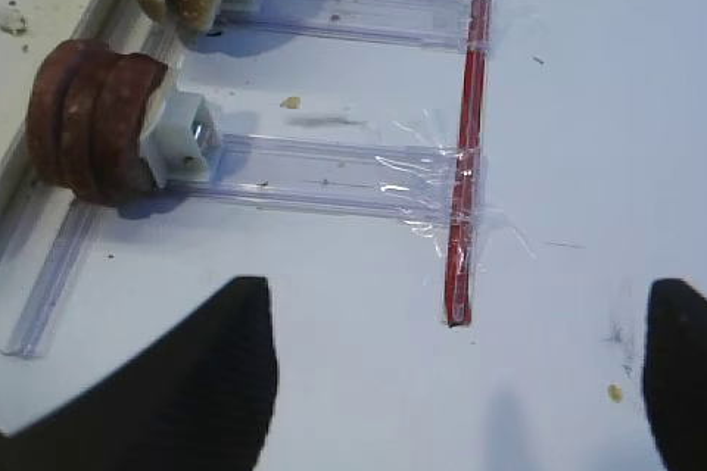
Q1. how far ahead along the gripper direction is the red strip at (475,74)
A1. Approximately 26.8 cm

Q2. Which way, and how far, should the hand shift sideways to be centered on the red strip at (475,74)?
A2. Right by 0.9 cm

